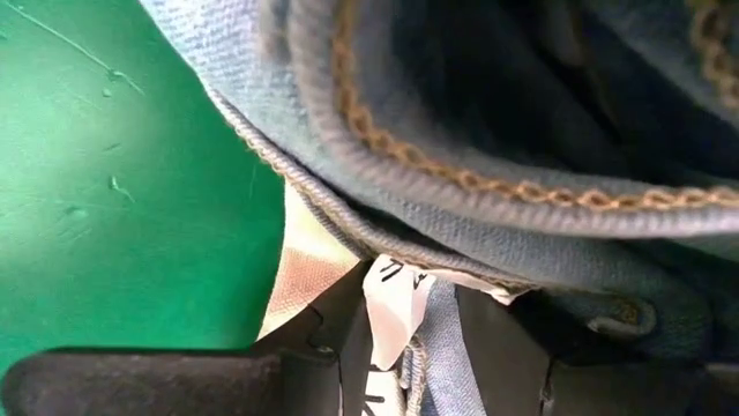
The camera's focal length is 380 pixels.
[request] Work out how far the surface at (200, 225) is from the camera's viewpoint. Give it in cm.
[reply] 10 cm.
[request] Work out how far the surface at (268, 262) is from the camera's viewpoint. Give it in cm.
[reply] 11 cm.
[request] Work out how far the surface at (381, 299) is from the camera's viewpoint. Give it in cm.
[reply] 10 cm.
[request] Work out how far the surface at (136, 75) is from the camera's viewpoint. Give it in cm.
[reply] 9 cm.
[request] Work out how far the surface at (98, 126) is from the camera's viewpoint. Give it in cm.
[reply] 9 cm.
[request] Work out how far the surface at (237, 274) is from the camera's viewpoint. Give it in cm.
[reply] 11 cm.
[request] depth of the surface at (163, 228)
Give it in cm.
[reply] 10 cm.
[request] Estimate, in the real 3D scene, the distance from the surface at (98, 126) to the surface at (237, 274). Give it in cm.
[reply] 5 cm.
